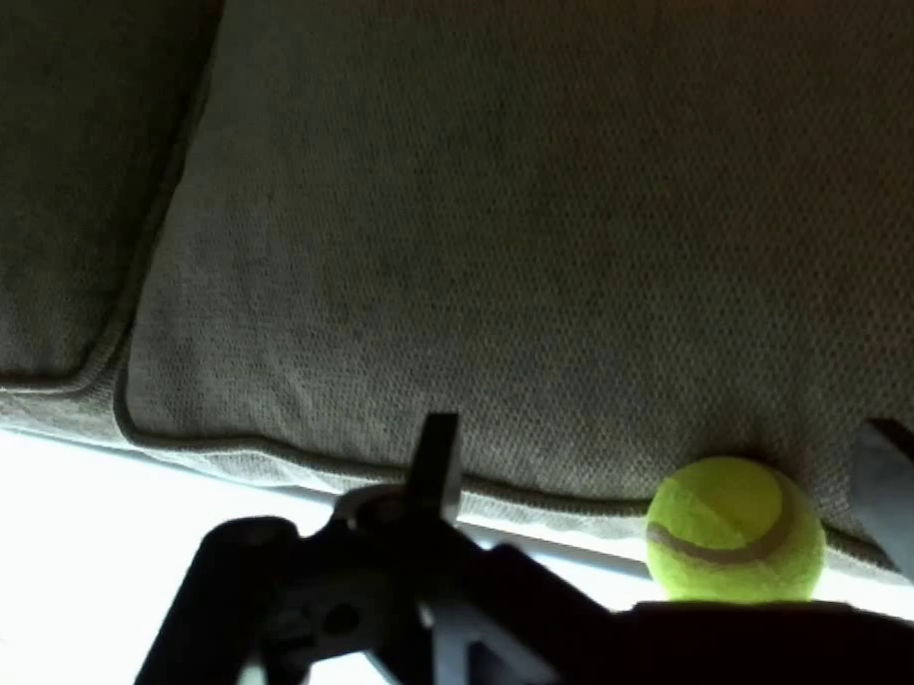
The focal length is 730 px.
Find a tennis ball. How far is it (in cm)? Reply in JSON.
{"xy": [736, 534], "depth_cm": 24.0}
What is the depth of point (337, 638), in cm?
11.5
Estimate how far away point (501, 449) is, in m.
0.30
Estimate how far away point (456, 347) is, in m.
0.29
